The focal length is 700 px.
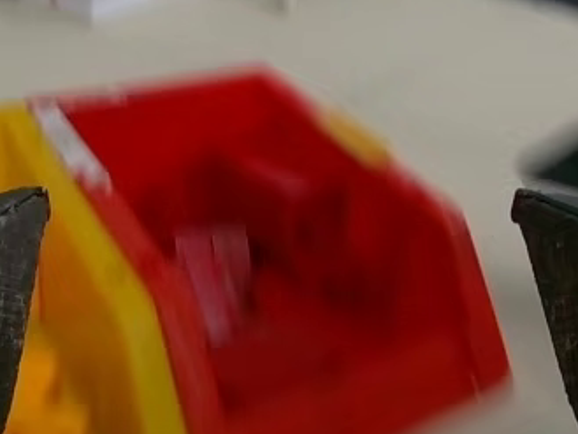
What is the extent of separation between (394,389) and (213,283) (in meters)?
0.079

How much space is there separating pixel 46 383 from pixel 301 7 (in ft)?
1.770

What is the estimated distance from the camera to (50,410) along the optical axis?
0.206 metres

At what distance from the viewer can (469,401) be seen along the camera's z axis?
0.243 meters

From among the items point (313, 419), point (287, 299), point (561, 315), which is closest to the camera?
point (561, 315)

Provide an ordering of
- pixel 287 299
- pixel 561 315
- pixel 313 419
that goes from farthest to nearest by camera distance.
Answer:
1. pixel 287 299
2. pixel 313 419
3. pixel 561 315

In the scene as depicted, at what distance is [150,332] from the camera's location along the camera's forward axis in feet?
0.611

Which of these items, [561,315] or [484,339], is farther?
[484,339]

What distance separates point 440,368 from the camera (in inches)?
9.29

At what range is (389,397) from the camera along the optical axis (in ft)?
0.726

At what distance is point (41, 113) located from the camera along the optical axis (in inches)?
10.59

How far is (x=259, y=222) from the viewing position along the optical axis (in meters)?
0.289

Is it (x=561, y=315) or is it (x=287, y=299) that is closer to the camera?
(x=561, y=315)

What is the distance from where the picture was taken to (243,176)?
0.291 meters

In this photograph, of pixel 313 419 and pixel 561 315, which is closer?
pixel 561 315

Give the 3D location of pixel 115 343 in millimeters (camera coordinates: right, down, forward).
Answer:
(-47, 34, 190)

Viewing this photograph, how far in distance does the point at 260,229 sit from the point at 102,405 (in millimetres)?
105

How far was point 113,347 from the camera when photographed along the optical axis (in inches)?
7.55

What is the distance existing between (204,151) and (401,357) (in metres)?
0.138

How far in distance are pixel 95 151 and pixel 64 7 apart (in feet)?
1.126

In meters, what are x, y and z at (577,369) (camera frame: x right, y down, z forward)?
(0.035, 0.019, 0.091)

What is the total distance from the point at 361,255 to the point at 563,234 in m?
0.191

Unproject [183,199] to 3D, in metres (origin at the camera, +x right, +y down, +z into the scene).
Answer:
(-0.048, -0.008, 0.314)
